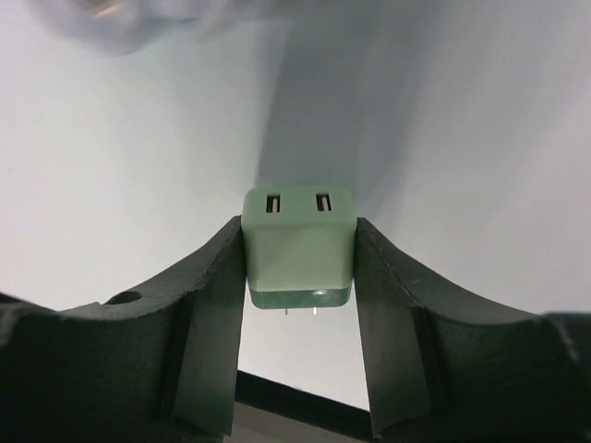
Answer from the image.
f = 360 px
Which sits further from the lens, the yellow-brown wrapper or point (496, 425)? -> This image doesn't seem to have a yellow-brown wrapper in it.
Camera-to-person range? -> There isn't a person in this view.
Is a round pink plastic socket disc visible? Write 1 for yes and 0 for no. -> 0
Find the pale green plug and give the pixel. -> (299, 241)
